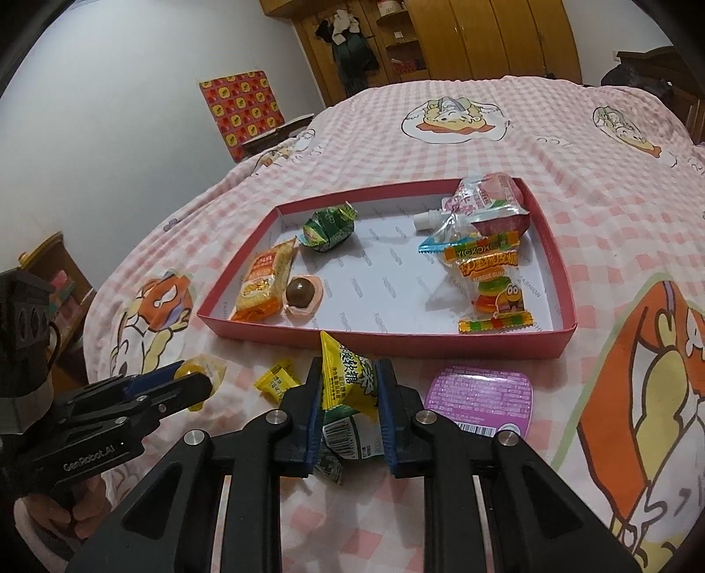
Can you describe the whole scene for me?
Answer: A black gripper holds a small packet over a bed with a pink and white checked cover printed with cartoon characters. A shallow red-rimmed box on the bed holds several wrapped snacks, and more packages lie in front of it. A second gripper is at the left, with a wooden cabinet and a pale wall behind.
Estimate how far the purple tin near column 480, row 397 lies from the yellow candy packet near column 346, row 379 in the physical scene. In centimetres, please. Reply in plain English.
Answer: 7.1cm
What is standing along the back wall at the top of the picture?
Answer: A wooden cabinet
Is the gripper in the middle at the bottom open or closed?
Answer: Mostly closed, around a yellow packet
Is the green wrapped snack near column 353, row 437 more remote from the camera than the orange cracker pack near column 265, row 282? Yes or no?
Answer: no
Measure the green packet near column 331, row 225 to the chocolate ball near column 302, row 291, straight line. In centimetres, please. Reply in plain English.
Answer: Close to 6.8cm.
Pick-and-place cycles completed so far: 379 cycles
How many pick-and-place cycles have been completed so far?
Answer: 379 cycles
